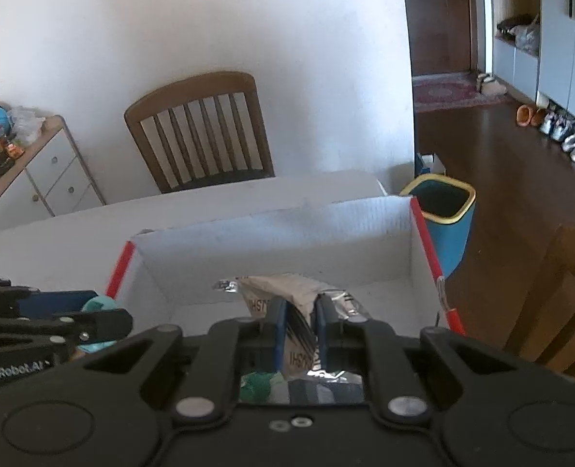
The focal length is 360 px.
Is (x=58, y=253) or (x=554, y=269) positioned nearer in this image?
(x=554, y=269)

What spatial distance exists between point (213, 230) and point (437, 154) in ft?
5.80

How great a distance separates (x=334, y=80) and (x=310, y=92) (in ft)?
0.30

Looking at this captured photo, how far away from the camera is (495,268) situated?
118.7 cm

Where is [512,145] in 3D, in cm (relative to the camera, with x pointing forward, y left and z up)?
(173.9, -129.3, 49.8)

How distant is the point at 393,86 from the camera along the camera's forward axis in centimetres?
112.5

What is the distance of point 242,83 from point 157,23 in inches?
14.09

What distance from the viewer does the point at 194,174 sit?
1.25 m

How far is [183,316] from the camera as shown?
388 millimetres

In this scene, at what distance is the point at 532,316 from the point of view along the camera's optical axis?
426 millimetres

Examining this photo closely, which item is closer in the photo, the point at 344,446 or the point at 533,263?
the point at 344,446

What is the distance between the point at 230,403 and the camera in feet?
0.20

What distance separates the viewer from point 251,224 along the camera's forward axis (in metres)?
0.33

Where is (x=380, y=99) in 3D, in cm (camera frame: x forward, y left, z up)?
(115.8, -31.9, 46.4)

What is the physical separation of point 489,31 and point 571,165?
4.341ft

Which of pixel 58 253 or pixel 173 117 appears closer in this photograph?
pixel 58 253

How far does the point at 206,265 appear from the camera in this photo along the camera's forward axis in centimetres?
35.9

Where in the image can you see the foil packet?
(291, 291)
